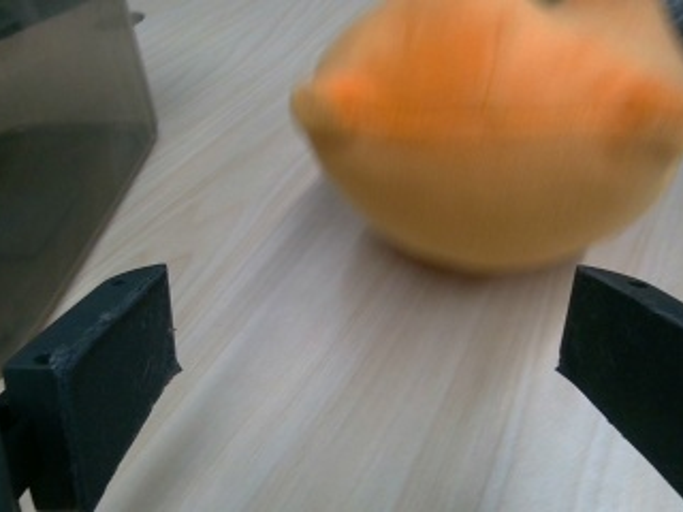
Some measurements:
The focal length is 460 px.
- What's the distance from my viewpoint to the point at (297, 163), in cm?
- Close to 26.2 centimeters.
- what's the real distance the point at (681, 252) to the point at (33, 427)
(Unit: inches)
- Best guess: 9.2 inches.
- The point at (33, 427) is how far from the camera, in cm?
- It's about 6.1 centimeters away.
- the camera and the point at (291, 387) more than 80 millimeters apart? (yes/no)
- Yes.
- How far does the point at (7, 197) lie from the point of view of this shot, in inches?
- Maybe 6.7 inches.
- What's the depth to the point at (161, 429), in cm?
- I'd say 16.0 centimeters.
